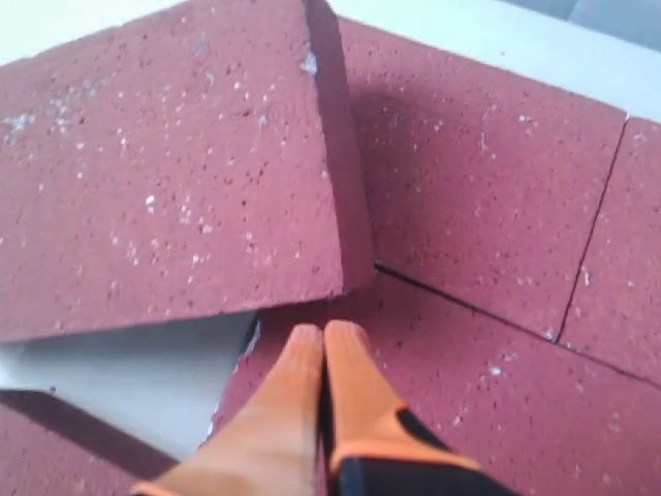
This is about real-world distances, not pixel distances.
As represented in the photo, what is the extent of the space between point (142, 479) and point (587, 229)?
0.227 metres

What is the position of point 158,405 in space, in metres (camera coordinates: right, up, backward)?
(-0.091, -0.095, -0.274)

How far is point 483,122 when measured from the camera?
256mm

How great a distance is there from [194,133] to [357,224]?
0.242 feet

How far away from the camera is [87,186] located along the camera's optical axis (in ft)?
0.709

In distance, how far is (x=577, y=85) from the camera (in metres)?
0.303

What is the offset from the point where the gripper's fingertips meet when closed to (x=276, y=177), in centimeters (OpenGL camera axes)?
(-1.9, 5.1, -7.0)

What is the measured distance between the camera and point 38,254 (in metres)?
0.225

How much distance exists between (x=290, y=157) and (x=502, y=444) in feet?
0.481

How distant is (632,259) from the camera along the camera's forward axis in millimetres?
230

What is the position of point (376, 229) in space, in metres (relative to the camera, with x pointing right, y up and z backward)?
(0.023, -0.001, -0.245)

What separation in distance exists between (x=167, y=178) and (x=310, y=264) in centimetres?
6.9

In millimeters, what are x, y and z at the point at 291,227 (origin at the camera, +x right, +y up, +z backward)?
(-14, 0, -188)

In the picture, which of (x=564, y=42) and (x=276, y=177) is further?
(x=564, y=42)

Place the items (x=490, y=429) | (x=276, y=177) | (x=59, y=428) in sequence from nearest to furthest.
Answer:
(x=276, y=177) → (x=490, y=429) → (x=59, y=428)

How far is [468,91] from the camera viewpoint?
26.1 cm

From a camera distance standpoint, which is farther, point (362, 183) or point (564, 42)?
point (564, 42)

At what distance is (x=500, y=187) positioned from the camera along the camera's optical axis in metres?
0.245

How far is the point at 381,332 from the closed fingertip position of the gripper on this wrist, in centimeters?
11.4

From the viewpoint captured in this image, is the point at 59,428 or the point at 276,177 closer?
the point at 276,177

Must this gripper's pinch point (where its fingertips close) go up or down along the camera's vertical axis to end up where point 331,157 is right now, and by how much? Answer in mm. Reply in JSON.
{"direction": "up", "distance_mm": 58}

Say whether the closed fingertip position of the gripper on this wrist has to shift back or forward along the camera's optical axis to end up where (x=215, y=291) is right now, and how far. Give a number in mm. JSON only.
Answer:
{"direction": "forward", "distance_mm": 76}

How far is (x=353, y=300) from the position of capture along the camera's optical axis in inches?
9.31

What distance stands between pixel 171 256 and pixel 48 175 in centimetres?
7.1

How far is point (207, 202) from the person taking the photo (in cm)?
19.8

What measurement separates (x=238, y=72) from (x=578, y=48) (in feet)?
0.744

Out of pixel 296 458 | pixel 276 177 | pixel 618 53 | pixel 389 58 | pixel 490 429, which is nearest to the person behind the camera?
pixel 296 458
